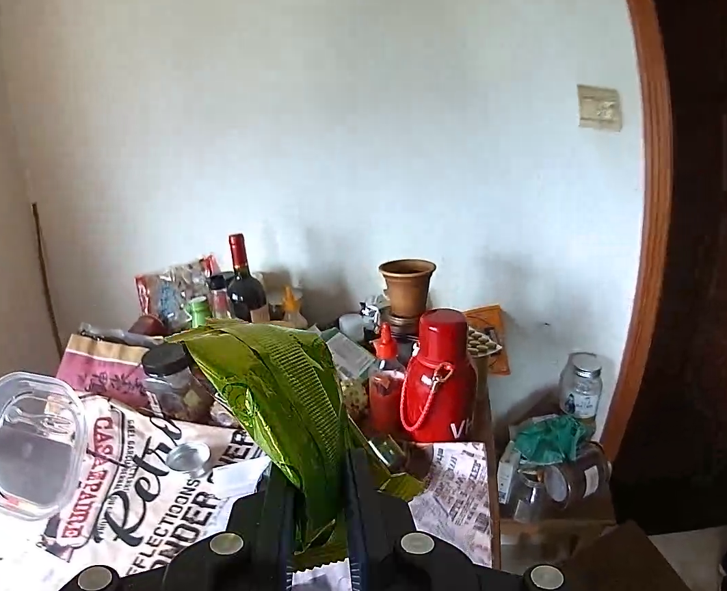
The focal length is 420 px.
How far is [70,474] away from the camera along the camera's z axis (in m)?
0.154

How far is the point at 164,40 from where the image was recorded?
0.735m

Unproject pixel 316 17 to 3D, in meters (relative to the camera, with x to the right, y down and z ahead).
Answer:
(-0.071, -0.548, 0.690)

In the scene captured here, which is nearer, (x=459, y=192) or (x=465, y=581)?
(x=465, y=581)

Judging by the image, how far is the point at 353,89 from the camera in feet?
2.429

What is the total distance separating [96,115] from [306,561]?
1.092 meters

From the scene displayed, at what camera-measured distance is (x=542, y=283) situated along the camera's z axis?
0.815 metres

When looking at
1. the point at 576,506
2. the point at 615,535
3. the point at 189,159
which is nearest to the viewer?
the point at 615,535

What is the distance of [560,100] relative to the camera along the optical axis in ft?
2.207

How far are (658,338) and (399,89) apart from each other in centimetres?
118.3

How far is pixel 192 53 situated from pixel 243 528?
0.941 m

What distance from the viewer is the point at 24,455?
6.07 inches

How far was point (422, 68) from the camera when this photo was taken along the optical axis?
27.72 inches

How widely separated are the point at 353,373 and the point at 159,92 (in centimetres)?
73.7

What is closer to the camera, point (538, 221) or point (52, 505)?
point (52, 505)

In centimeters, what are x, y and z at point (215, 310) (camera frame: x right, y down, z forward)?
(-29.1, 2.6, 79.6)

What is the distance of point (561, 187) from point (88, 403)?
0.961 m

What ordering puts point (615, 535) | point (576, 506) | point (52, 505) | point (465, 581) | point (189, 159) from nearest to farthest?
point (465, 581) → point (52, 505) → point (615, 535) → point (576, 506) → point (189, 159)

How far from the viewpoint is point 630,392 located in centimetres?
84.0

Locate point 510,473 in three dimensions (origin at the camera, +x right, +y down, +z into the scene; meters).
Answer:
(0.302, 0.340, 0.748)

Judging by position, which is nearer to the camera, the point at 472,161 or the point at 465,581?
the point at 465,581

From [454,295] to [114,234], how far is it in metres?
0.830

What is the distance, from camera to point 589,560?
23.59 inches
